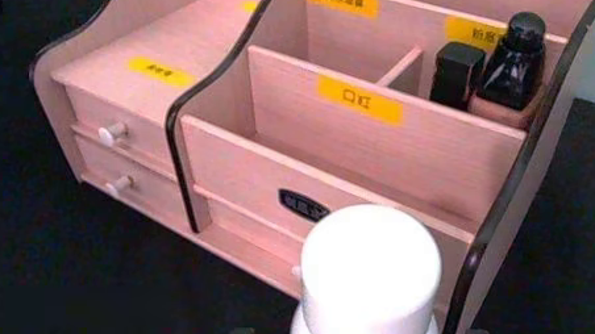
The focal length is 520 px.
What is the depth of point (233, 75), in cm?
29.0
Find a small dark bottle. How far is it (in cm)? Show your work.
Pixel: (514, 69)
Endpoints: (499, 102), (539, 17)
Apparent size = √((539 - 499)² + (102 - 17)²) = 94 px
True size ≈ 4.1 cm
Distance from the camera = focal length × true size / apparent size = 520 × 4.1 / 94 = 22.7 cm
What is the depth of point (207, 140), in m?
0.261
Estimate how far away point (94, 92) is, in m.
0.296
